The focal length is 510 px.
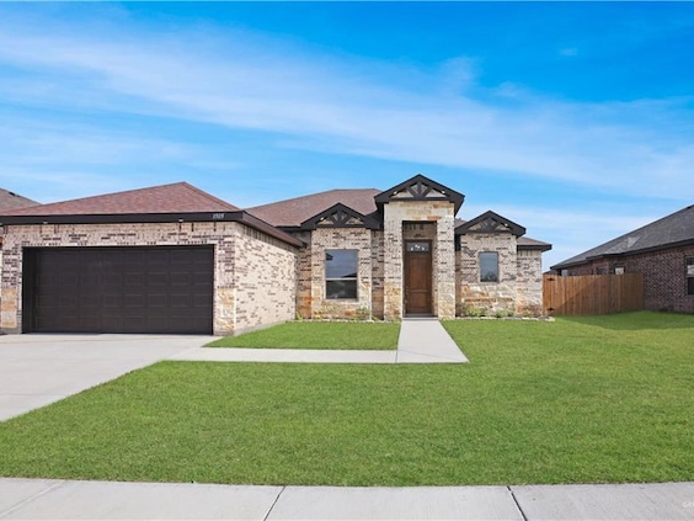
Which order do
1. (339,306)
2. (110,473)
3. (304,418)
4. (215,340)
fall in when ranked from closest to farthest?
(110,473), (304,418), (215,340), (339,306)

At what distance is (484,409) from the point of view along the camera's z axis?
6249 millimetres

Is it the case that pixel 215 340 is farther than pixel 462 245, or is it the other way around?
pixel 462 245

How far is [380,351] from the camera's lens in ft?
36.2

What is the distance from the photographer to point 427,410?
6.24 m

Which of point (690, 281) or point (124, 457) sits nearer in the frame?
point (124, 457)

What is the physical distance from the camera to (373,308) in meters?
19.6

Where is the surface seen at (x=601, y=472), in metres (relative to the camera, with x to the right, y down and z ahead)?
(2.16, 1.80, 4.27)

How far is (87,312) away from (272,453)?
11624mm

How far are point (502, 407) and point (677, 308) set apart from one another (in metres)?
18.6

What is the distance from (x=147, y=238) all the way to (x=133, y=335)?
261 centimetres

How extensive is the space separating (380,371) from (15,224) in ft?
37.7

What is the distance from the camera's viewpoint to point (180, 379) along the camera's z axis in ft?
26.9

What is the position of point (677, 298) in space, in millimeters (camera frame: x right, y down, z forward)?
(13720, 1584, 20781)

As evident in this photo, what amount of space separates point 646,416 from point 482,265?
49.1 feet

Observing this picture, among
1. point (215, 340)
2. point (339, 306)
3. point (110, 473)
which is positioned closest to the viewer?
point (110, 473)

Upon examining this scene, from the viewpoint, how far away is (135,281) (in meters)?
14.2

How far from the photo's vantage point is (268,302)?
642 inches

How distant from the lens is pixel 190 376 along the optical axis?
8.47 meters

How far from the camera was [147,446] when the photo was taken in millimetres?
5077

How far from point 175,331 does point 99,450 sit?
9.28 meters

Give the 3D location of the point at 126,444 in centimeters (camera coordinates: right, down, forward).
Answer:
(-221, 184, 515)

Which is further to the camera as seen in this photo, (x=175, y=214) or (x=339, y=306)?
(x=339, y=306)
